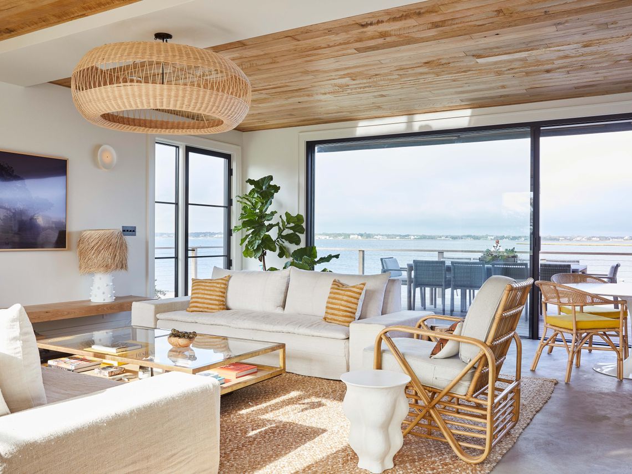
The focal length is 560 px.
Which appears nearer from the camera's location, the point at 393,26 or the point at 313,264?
the point at 393,26

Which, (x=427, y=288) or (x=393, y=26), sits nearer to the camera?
(x=393, y=26)

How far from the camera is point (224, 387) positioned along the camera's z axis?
3.32 m

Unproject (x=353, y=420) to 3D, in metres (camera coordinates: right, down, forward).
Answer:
(0.18, 0.88, 2.65)

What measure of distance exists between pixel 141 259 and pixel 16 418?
14.7 feet

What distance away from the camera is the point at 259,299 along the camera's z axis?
202 inches

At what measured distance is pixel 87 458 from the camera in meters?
1.80

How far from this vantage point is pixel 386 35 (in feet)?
13.0

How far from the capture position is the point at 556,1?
3.38 m

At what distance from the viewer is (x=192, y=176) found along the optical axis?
6.99m

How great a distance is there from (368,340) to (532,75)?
2848 millimetres

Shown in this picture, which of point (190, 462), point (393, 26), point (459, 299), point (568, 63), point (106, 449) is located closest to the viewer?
point (106, 449)

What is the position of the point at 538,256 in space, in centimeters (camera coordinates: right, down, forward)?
(240, 21, 602)

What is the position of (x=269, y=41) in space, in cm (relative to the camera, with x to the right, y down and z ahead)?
(-34, -144, 409)

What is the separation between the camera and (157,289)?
652 cm

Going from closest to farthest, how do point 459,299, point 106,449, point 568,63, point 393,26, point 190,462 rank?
point 106,449, point 190,462, point 393,26, point 568,63, point 459,299

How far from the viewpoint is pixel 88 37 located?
3522 mm

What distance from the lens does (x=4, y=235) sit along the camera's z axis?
4.82 m

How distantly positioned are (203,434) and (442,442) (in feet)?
4.57

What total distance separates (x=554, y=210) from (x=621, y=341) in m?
5.22

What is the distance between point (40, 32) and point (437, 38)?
2731 millimetres

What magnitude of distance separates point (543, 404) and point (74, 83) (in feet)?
11.5
